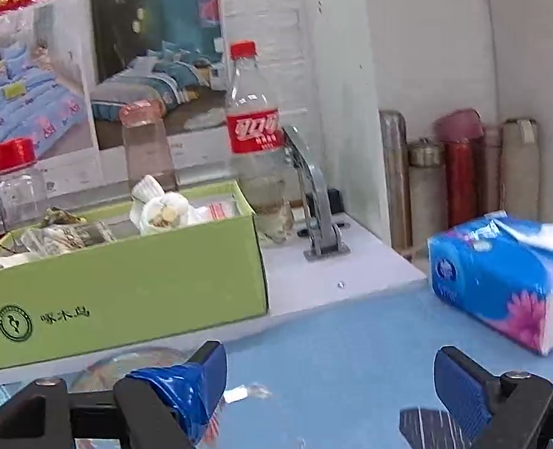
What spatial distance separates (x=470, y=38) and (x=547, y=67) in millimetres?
151

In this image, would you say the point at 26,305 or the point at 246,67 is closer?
the point at 26,305

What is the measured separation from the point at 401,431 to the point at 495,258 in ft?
0.50

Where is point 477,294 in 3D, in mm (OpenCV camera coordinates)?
(154, 54, 334)

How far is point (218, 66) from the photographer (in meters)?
0.62

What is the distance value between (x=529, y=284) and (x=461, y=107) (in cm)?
50.5

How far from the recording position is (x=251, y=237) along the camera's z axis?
366 mm

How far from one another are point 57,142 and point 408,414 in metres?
0.55

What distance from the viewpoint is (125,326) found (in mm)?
367

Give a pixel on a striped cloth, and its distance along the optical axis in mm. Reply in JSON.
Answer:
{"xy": [433, 429], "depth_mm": 246}

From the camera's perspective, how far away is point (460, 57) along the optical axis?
685 mm

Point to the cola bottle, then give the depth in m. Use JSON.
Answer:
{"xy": [254, 142], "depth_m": 0.508}

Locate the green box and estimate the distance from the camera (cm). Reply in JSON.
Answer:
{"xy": [132, 292], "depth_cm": 36.1}

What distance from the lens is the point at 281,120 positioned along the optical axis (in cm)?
66.4

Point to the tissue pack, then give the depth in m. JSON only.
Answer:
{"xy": [520, 279], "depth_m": 0.290}

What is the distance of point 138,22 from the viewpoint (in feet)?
1.88

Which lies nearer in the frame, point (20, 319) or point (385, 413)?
point (385, 413)

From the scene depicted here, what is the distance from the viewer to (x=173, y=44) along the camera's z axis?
1.946ft

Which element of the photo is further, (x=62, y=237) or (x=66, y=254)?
(x=62, y=237)

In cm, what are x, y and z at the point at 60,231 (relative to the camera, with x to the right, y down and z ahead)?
(-20.2, 0.5, 40.2)

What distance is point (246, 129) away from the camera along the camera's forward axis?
19.87 inches
